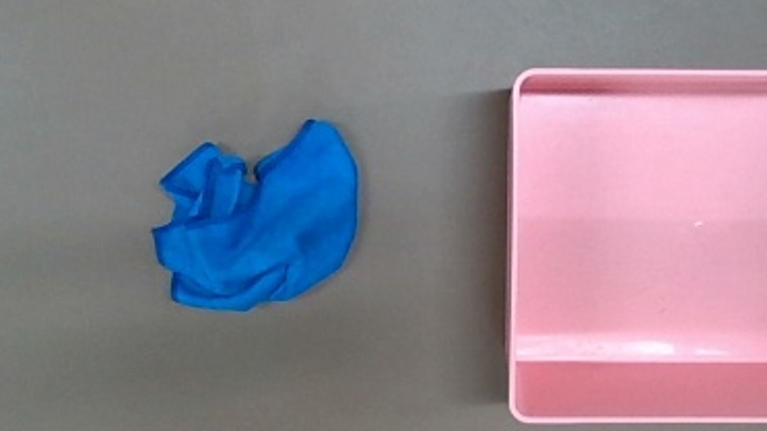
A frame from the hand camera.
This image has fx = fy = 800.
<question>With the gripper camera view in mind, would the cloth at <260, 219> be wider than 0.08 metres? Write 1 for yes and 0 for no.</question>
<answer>1</answer>
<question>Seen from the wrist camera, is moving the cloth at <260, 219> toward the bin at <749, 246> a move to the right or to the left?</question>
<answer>right</answer>
